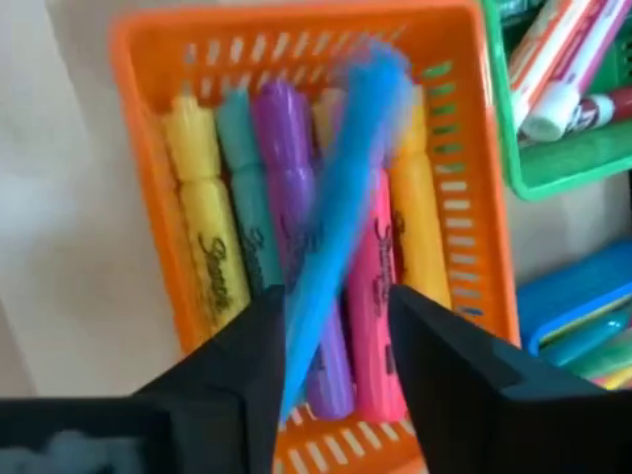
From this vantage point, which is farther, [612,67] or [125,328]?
[612,67]

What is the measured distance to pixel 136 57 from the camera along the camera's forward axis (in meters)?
0.11

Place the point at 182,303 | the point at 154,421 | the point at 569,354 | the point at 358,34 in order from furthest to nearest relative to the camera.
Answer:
the point at 569,354
the point at 358,34
the point at 182,303
the point at 154,421

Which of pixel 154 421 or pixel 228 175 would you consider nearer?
pixel 154 421

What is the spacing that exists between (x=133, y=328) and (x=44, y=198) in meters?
0.06

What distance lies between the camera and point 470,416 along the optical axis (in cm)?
6.8

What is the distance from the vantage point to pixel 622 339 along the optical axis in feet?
0.75

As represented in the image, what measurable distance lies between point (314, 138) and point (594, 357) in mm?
188

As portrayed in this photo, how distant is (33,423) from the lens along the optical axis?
34 mm

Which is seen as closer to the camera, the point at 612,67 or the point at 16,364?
the point at 16,364

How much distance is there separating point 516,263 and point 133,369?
191 mm

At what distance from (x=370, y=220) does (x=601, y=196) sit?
0.575 feet

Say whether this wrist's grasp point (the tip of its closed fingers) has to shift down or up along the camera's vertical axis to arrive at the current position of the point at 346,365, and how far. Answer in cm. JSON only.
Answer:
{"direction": "down", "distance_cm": 2.9}

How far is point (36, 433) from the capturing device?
0.03 meters

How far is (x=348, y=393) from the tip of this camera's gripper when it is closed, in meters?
0.06

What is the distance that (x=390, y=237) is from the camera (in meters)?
0.15

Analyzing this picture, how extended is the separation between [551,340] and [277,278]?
16.0 cm

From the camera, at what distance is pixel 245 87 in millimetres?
150

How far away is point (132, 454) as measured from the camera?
0.116 feet

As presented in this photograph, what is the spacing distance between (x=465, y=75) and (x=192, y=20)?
8.8 centimetres

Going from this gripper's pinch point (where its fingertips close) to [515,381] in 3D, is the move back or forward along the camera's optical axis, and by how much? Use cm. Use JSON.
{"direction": "back", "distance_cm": 4.7}

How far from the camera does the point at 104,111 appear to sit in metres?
0.15

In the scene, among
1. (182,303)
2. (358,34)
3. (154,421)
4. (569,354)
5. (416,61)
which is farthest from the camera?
(569,354)

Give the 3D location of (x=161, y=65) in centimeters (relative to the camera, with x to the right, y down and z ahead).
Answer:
(-4.4, -4.9, 12.0)

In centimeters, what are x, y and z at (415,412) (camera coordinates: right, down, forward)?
(2.1, 3.7, 9.0)

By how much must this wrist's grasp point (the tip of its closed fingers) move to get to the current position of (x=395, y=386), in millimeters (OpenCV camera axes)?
(21, 36, 47)

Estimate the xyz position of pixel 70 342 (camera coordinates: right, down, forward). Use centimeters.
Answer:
(-8.9, 3.8, 15.2)
